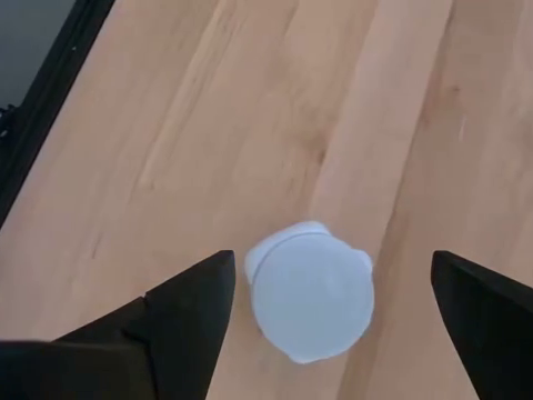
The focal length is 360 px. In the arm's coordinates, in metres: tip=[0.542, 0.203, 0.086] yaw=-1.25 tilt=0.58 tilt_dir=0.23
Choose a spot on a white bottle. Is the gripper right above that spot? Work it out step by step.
White bottle: pixel (309, 291)
Going straight down, the gripper lands at: (336, 264)
Gap right in the picture ≈ -0.008 m
Gap up in the picture ≈ -0.009 m
Picture right, in the arm's axes = (cos(yaw), sin(yaw)) = (cos(-1.25), sin(-1.25)) = (0.315, -0.949)
Picture up, in the arm's axes = (-sin(yaw), cos(yaw)) = (0.949, 0.315)
Move = gap right × picture right + gap up × picture up = -0.008 × (0.315, -0.949) + (-0.009) × (0.949, 0.315) = (-0.011, 0.005) m
Target = tip + move = (0.542, 0.203) + (-0.011, 0.005) = (0.531, 0.208) m
Distance to move = √((-0.011)² + 0.005²) = 0.012 m
Lined up (within 0.02 m)? 0.012 < 0.02, so yes
